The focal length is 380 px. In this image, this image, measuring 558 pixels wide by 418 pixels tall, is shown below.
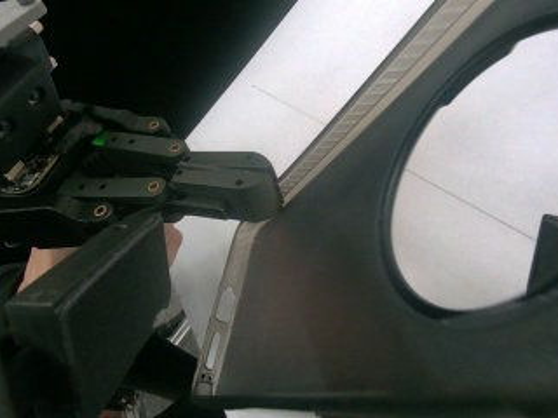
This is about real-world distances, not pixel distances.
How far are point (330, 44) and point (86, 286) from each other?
36.4 cm

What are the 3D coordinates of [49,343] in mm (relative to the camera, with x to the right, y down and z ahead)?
(-35, 21, 61)

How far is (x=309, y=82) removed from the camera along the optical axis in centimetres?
36.7

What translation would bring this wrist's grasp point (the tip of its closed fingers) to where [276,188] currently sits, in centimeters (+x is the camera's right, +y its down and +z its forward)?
(-1.9, -1.5, 5.2)

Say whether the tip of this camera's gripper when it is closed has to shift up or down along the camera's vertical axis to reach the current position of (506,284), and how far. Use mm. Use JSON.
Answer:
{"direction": "down", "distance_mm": 30}

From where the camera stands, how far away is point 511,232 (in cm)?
18.3

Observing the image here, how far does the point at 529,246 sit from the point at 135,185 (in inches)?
7.22

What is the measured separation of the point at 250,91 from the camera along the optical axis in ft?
1.441

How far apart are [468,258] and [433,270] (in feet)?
0.065

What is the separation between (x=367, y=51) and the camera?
328 mm

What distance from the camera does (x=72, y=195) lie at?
0.165 meters

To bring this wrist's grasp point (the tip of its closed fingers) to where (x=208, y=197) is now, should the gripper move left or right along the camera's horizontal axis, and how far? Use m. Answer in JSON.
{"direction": "left", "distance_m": 0.048}

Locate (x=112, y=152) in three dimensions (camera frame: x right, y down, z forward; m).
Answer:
(-0.075, -0.026, 0.179)

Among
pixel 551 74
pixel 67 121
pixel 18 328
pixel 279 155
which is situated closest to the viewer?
pixel 18 328

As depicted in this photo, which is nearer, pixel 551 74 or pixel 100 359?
pixel 100 359

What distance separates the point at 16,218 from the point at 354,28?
0.318 metres

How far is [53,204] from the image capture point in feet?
0.534

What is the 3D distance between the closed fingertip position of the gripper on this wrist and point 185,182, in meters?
0.075

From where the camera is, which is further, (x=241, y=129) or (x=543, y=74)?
(x=241, y=129)

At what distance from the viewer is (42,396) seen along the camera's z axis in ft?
0.212

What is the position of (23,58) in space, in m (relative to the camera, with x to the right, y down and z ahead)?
(-0.101, -0.060, 0.158)

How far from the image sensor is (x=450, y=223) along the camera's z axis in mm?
207

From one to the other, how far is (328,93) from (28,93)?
23.8 centimetres

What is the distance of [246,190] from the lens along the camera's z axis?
0.506 feet

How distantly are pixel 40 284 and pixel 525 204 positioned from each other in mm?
204

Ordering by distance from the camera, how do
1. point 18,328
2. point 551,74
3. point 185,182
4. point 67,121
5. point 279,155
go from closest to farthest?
point 18,328 < point 185,182 < point 67,121 < point 551,74 < point 279,155

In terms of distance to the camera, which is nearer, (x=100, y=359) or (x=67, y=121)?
(x=100, y=359)
